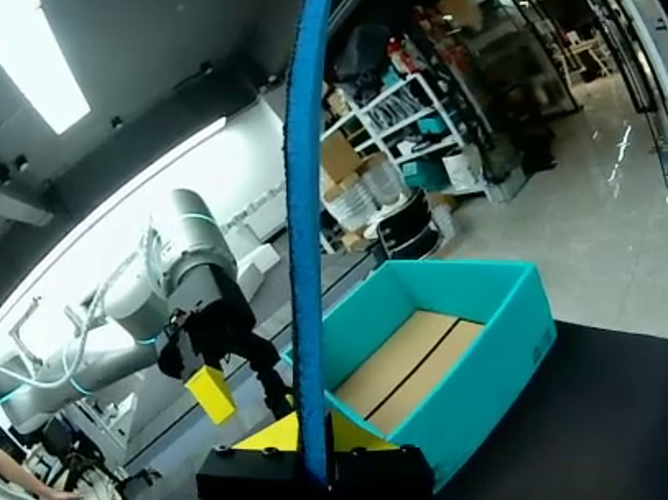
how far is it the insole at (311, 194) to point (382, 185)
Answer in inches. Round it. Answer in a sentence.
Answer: The distance separating the insole at (311, 194) and point (382, 185) is roughly 111 in.
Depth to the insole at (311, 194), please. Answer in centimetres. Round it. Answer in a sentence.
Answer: The insole at (311, 194) lies at roughly 8 cm from the camera.
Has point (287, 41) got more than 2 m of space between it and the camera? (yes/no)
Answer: Yes
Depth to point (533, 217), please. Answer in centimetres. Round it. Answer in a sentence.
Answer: Point (533, 217) is at a depth of 236 cm.
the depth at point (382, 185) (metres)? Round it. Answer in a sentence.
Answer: Seen from the camera, point (382, 185) lies at a depth of 2.83 m.
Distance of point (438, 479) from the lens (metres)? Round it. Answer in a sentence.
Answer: The distance from the camera to point (438, 479) is 0.33 m.
